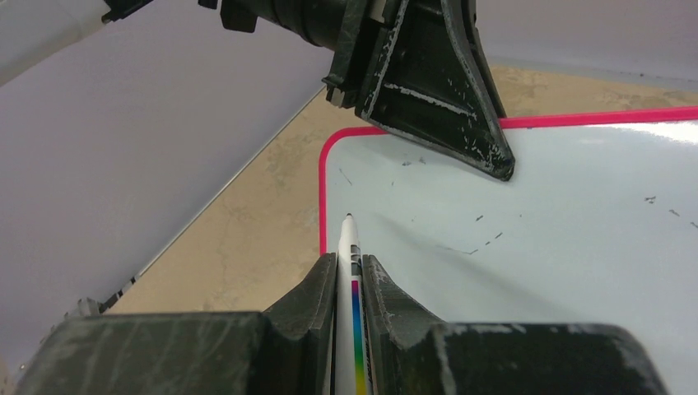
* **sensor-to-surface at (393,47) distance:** 17.6 cm
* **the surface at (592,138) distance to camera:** 16.8 cm
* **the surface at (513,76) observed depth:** 50.0 cm
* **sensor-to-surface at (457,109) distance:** 18.3 cm
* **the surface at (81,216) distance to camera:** 57.7 cm
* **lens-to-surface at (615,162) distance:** 16.4 cm
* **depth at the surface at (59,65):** 48.6 cm
